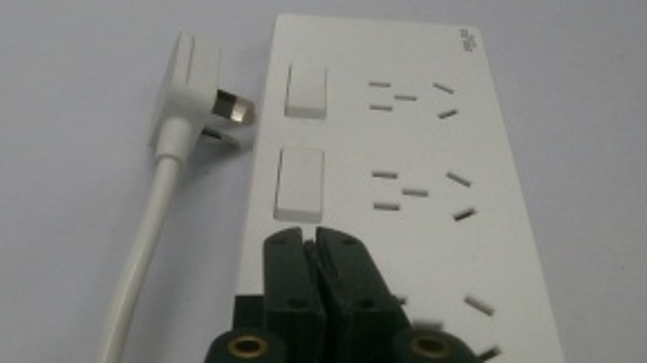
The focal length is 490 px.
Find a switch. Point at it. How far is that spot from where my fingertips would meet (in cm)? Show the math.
Where the fingertips would meet: at (299, 274), depth ~ 11.4 cm
Switch: at (298, 207), depth ~ 14.3 cm
Forward = object depth - fingertip depth = 14.3 - 11.4 = 2.9 cm
Right of the fingertips ~ 0.2 cm
Down from the fingertips ~ -1.8 cm
Straight-line distance = sqrt(forward**2 + right**2 + down**2) = sqrt(2.9**2 + 0.2**2 + (-1.8)**2) = 3.4 cm
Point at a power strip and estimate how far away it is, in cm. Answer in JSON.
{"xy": [383, 162], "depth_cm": 15.7}
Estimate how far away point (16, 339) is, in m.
0.149
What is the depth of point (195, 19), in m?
0.243
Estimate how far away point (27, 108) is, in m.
0.206
